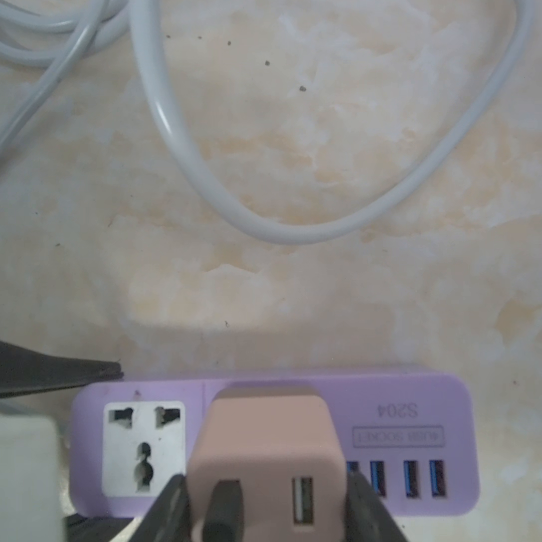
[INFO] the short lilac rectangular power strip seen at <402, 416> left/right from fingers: right by 4.8 centimeters
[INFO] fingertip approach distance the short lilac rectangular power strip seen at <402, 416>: 2.6 centimeters
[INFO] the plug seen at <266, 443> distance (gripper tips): 1.7 centimeters
